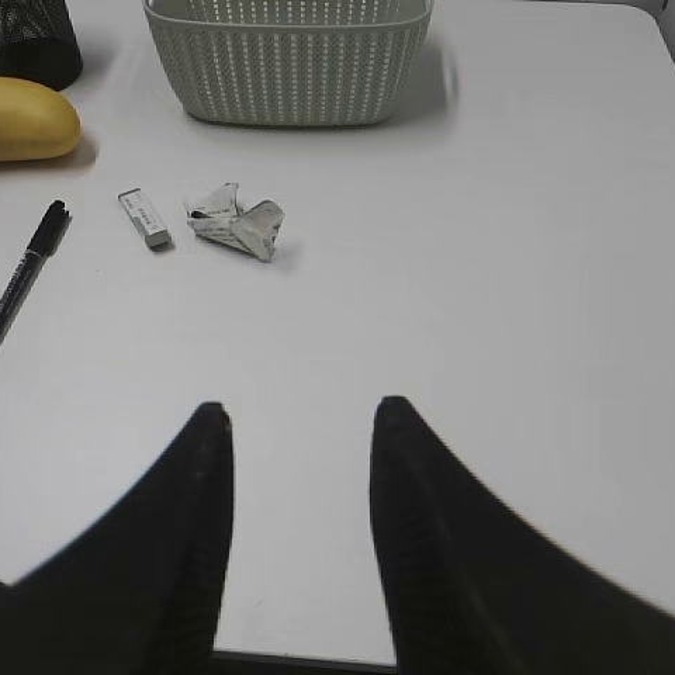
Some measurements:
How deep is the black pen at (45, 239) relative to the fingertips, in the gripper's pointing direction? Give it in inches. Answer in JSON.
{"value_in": 13.3}
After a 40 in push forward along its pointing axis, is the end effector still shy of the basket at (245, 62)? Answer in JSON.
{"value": false}
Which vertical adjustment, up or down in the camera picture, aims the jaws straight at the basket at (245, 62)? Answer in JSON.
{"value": "up"}
